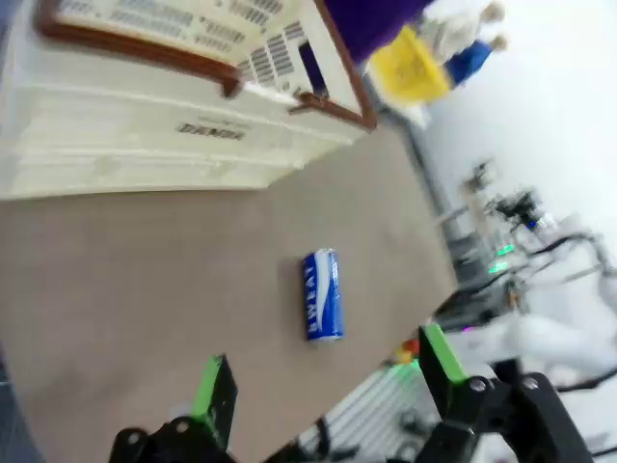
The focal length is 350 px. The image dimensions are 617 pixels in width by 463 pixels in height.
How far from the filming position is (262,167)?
0.412 metres

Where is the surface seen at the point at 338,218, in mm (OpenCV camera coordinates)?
(44, -58, 644)

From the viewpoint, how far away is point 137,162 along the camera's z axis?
0.284 meters

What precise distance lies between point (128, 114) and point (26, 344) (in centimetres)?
21.2

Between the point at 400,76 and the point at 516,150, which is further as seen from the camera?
the point at 516,150

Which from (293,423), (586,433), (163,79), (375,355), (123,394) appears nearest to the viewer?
(163,79)

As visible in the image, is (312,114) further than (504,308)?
No

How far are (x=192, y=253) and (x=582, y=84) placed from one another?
3760mm

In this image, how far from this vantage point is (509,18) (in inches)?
104.83

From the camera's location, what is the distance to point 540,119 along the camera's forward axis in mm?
2779

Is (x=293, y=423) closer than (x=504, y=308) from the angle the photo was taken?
Yes

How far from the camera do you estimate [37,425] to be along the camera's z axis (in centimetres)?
20.2

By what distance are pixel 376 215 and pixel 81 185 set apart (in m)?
0.610

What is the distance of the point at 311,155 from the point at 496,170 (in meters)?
2.263

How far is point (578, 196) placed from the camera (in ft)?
8.725

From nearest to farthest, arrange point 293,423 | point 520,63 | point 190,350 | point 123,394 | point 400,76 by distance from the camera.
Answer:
point 123,394, point 190,350, point 293,423, point 400,76, point 520,63

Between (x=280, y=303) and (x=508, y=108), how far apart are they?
11.652 feet

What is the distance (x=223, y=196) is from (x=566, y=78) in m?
3.671

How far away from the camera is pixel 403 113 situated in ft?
4.275

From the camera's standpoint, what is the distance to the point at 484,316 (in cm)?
229.3

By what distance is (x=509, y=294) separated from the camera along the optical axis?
2204 millimetres

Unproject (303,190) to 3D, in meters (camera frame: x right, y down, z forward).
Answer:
(-0.020, -0.100, 0.580)

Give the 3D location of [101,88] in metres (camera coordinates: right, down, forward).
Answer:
(-0.129, -0.098, 0.167)
